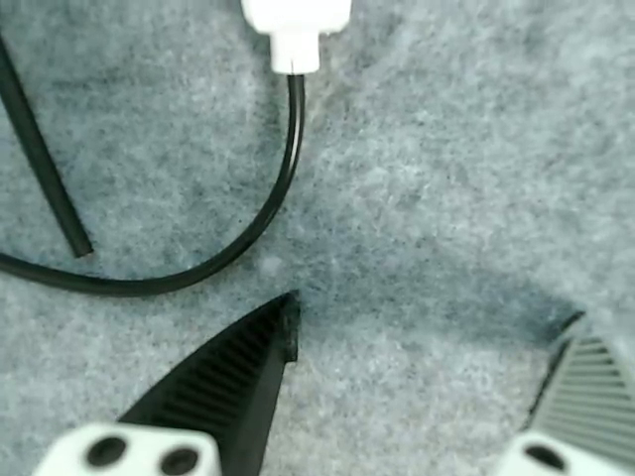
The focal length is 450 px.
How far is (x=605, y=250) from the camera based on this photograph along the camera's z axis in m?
0.118

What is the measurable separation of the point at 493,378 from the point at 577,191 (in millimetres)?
56

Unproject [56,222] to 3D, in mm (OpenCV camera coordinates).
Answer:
(-76, -5, 132)

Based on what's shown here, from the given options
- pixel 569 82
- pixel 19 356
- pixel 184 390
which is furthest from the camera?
pixel 19 356

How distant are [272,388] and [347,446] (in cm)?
4.7

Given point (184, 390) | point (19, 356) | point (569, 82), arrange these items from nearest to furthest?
point (184, 390) → point (569, 82) → point (19, 356)

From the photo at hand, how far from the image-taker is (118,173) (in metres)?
0.127

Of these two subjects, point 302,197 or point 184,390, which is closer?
point 184,390

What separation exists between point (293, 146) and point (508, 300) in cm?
7.2

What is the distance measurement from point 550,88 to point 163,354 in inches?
5.13

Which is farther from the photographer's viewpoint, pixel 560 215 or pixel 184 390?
pixel 560 215

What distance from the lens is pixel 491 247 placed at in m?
0.121

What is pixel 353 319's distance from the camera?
0.130 m

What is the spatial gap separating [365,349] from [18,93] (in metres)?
0.120

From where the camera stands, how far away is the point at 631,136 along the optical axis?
0.365 ft

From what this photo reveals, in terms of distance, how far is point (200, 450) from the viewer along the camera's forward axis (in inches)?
2.75

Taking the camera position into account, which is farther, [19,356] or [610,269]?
[19,356]

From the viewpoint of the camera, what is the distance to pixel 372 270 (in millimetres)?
126

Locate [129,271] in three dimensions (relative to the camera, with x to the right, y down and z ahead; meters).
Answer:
(-0.055, 0.010, 0.133)

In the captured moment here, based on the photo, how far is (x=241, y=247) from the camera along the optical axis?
4.79 inches

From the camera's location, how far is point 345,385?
5.30 inches

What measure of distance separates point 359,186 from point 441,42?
41 mm

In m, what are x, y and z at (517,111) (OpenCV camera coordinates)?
(0.051, -0.032, 0.113)
